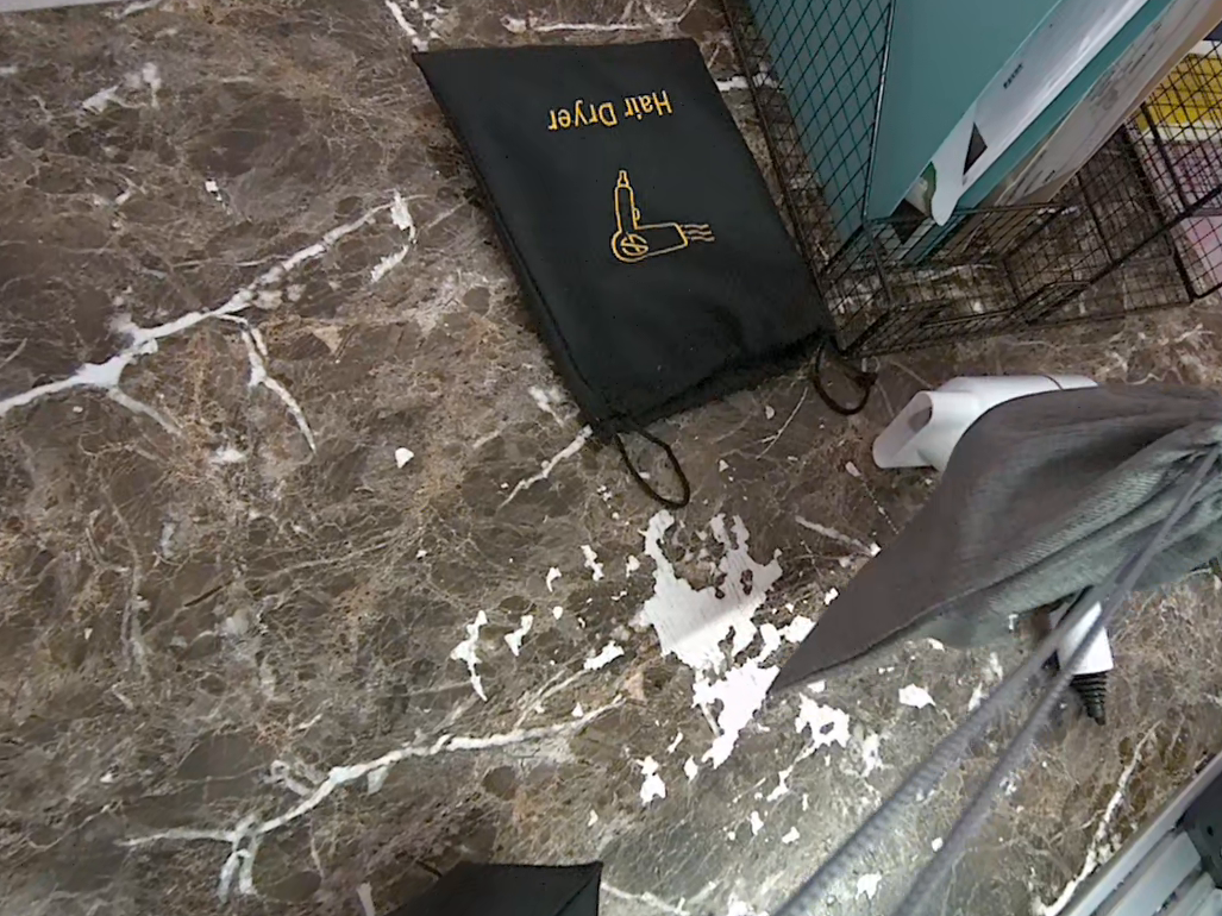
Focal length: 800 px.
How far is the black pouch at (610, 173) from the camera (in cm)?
48.7
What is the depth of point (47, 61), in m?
0.422
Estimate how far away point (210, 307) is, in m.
0.420
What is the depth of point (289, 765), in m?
0.378
